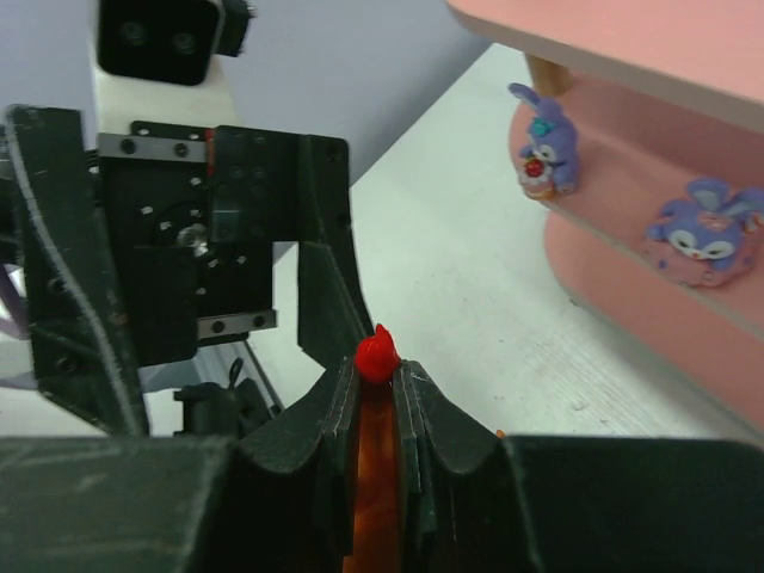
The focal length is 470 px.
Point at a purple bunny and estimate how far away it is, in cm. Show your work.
Pixel: (553, 136)
Opposite edges: (528, 140), (577, 134)
Span in pixels = √((577 - 528)² + (140 - 134)²) = 49 px
True span ≈ 3.1 cm
Depth = focal length × true span / span in pixels = 470 × 3.1 / 49 = 29.7 cm
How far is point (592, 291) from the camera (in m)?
0.468
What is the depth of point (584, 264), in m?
0.485
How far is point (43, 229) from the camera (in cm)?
14.6
